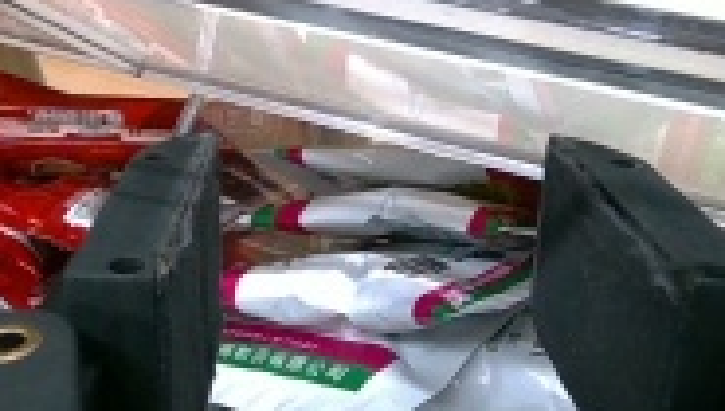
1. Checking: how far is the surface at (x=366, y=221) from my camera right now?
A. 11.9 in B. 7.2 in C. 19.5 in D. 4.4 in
B
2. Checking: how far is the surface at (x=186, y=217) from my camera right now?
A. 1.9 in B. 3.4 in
B
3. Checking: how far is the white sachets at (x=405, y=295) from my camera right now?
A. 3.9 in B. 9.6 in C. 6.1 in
C
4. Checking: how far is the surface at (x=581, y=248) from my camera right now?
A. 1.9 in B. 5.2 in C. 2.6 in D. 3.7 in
D
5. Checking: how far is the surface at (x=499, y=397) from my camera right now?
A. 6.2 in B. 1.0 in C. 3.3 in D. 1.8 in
A
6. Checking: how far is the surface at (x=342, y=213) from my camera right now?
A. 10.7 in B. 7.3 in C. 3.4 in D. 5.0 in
B
